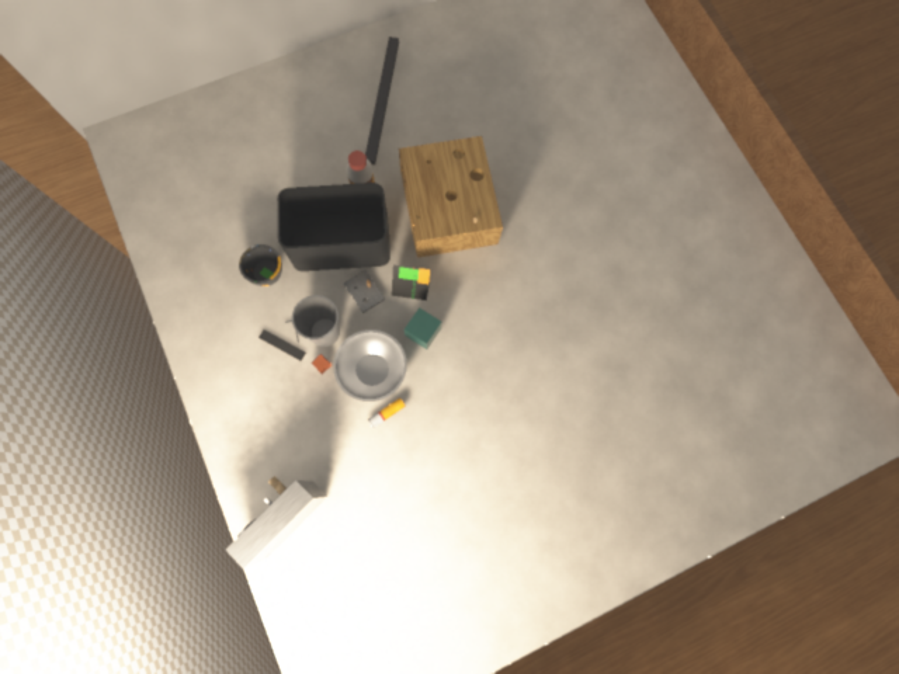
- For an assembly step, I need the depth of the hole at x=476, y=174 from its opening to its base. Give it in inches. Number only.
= 0.5
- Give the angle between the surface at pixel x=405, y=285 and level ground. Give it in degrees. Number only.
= 54
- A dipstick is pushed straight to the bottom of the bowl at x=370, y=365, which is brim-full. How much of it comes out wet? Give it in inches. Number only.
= 1.5
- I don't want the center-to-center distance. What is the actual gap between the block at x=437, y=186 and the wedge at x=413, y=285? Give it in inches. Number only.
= 1.5
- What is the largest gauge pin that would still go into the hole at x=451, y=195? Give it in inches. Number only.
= 0.8
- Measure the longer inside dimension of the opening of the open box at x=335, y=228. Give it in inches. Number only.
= 6.6
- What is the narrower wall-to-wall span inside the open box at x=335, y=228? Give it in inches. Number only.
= 4.0
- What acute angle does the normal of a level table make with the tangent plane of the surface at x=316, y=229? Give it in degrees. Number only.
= 90
